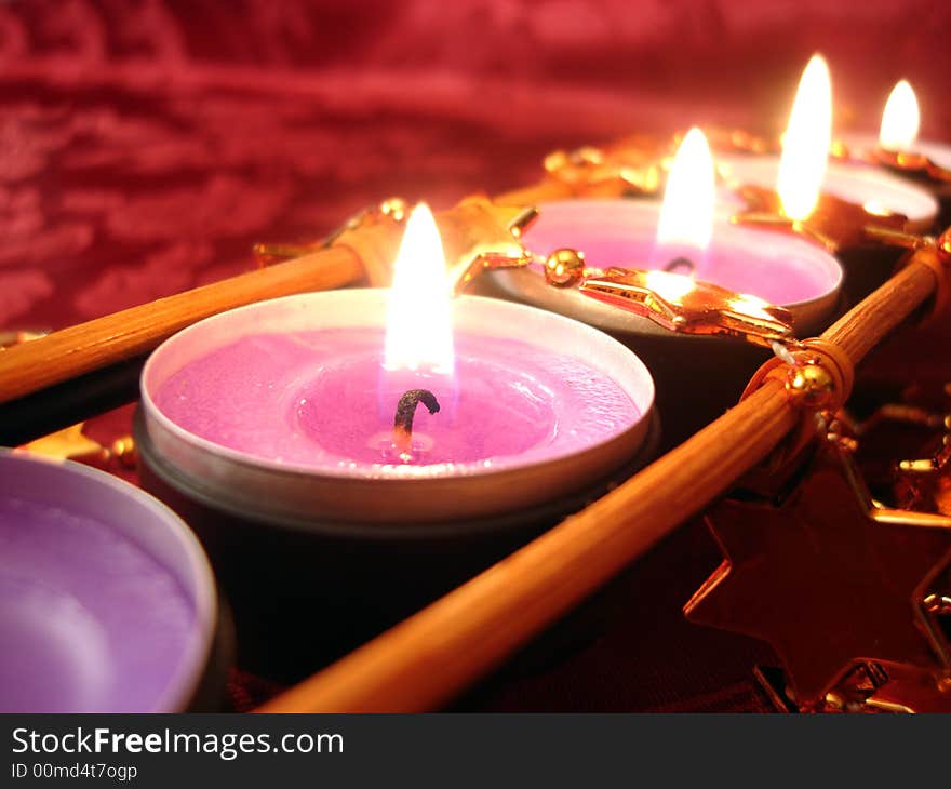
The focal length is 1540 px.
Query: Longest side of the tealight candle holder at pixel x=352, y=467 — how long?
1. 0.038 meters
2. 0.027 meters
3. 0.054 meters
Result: 1.
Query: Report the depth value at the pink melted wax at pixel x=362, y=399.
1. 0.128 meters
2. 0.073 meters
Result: 1.
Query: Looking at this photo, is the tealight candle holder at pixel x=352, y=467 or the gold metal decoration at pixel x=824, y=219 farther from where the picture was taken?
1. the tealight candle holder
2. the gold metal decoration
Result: 2.
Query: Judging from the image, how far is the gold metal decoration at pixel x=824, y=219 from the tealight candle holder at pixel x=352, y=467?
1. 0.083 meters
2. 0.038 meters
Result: 1.
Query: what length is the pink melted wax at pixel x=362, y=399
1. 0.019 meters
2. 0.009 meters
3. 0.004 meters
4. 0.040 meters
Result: 4.
